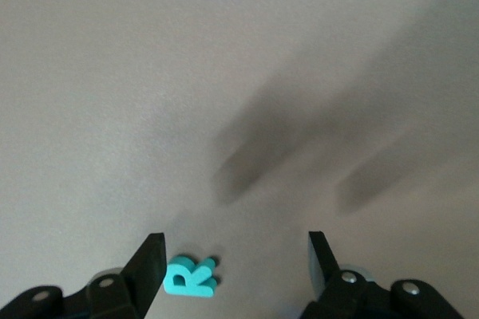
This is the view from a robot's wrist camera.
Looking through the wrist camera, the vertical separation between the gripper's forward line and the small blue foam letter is 1.7 inches down.
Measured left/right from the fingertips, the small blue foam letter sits 1.3 inches left.
